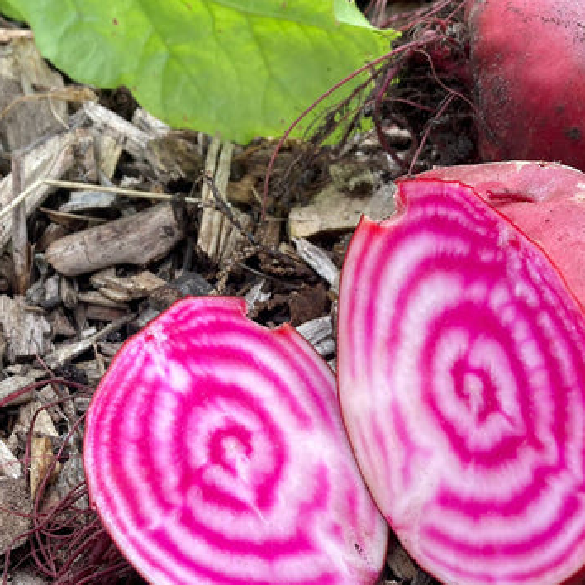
The span of the bark piece seen at (118, 242) from edge to edge is 0.4 inches.
Given the bark piece seen at (118, 242) and the halved beet seen at (531, 384), the farther one from the lens is the bark piece.
The true length of the bark piece seen at (118, 242), not its pixel size, is 1.2 inches.
